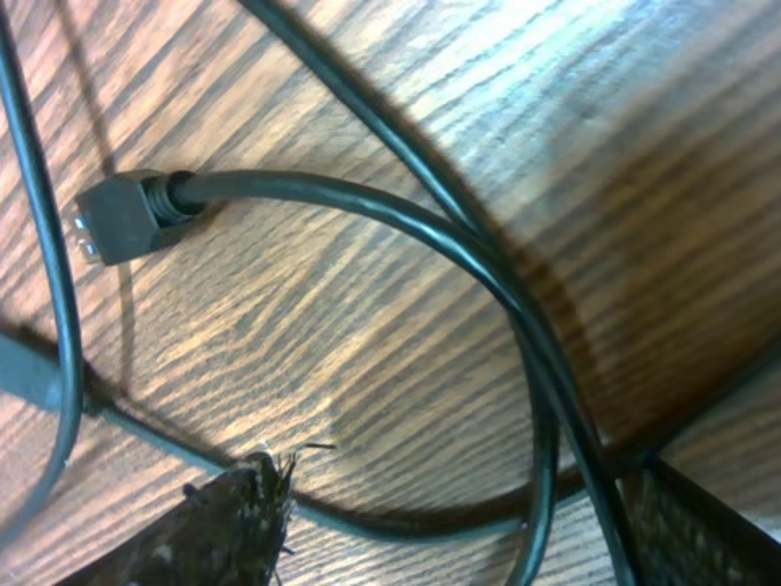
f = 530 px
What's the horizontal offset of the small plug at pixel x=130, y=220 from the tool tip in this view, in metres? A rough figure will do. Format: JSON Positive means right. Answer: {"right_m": -0.07}
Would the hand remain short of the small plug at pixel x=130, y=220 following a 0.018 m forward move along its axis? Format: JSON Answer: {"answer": true}
